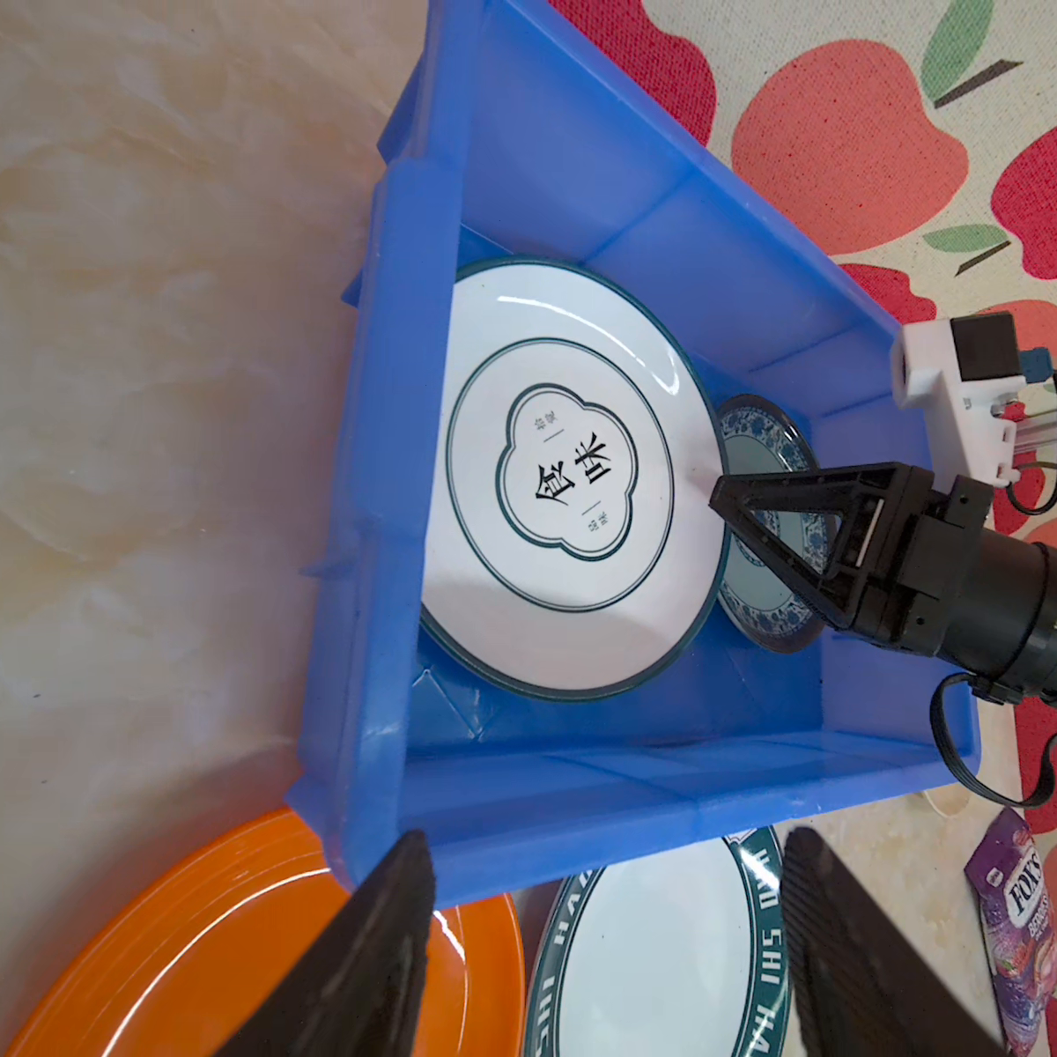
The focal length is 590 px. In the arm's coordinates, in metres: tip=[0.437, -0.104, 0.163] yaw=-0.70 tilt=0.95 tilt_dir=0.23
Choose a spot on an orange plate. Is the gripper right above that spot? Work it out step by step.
Orange plate: at (174, 974)
Going straight down, the gripper lands at: (324, 761)
Offset right in the picture ~ -0.036 m
Offset up in the picture ~ -0.049 m
Picture right, in the arm's axes = (cos(yaw), sin(yaw)) = (cos(-0.70), sin(-0.70)) = (0.765, -0.644)
Picture up, in the arm's axes = (-sin(yaw), cos(yaw)) = (0.644, 0.765)
Move = offset right * picture right + offset up * picture up = -0.036 * (0.765, -0.644) + (-0.049) * (0.644, 0.765) = (-0.059, -0.014) m
New position = tip + move = (0.437, -0.104) + (-0.059, -0.014) = (0.378, -0.118) m
Distance to move = sqrt((-0.059)**2 + (-0.014)**2) = 0.061 m
Lined up (within 0.02 m)? 0.061 >= 0.02, so no
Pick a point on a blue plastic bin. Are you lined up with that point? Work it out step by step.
Blue plastic bin: at (538, 159)
Going straight down, the gripper lands at: (324, 761)
Offset right in the picture ~ 0.040 m
Offset up in the picture ~ 0.213 m
Picture right, in the arm's axes = (cos(yaw), sin(yaw)) = (cos(-0.70), sin(-0.70)) = (0.765, -0.644)
Picture up, in the arm's axes = (-sin(yaw), cos(yaw)) = (0.644, 0.765)
Move = offset right * picture right + offset up * picture up = 0.040 * (0.765, -0.644) + 0.213 * (0.644, 0.765) = (0.168, 0.137) m
New position = tip + move = (0.437, -0.104) + (0.168, 0.137) = (0.605, 0.033) m
Distance to move = sqrt(0.168**2 + 0.137**2) = 0.217 m
Lined up (within 0.02 m)? 0.217 >= 0.02, so no
